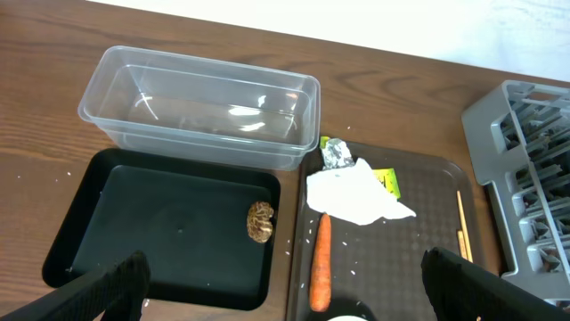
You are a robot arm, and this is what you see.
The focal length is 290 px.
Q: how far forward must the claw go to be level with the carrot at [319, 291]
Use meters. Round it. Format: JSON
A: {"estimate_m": 0.20}
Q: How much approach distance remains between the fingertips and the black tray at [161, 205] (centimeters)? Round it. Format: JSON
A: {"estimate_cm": 28}
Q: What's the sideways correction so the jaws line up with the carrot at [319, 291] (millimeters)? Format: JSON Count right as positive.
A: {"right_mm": 43}
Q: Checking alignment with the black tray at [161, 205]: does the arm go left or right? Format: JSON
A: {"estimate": "left"}
